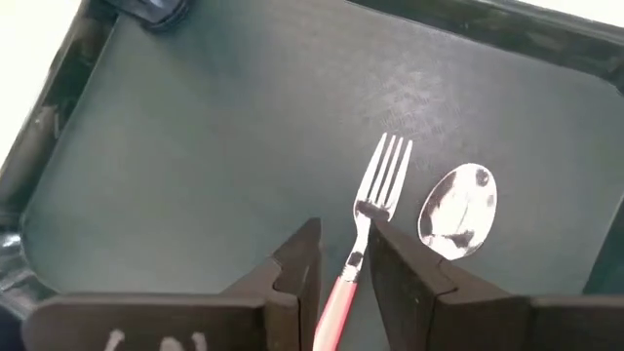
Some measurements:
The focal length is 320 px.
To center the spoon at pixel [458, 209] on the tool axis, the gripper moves 8.4cm to the right and 3.6cm down.
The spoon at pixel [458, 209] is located 12.8cm from the end effector's fingertips.
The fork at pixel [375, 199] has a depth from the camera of 21.8cm.
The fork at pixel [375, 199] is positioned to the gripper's right.
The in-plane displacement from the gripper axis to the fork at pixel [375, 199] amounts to 3.2cm to the right and 3.5cm down.
